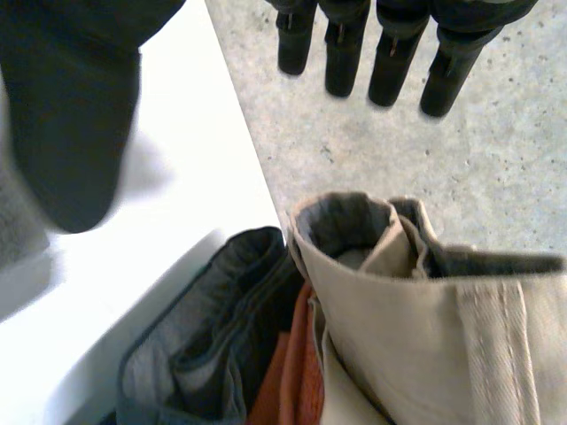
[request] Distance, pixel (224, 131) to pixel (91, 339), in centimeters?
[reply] Close to 31.1 cm.
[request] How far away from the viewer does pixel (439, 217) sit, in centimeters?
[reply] 53.0 cm, roughly.
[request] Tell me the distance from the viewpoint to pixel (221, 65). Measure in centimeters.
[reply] Pixel (221, 65) sits about 50.1 cm away.
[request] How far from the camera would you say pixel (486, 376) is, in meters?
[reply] Approximately 0.083 m.
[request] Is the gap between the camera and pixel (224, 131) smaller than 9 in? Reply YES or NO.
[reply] NO
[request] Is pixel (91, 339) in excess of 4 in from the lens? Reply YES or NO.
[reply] YES
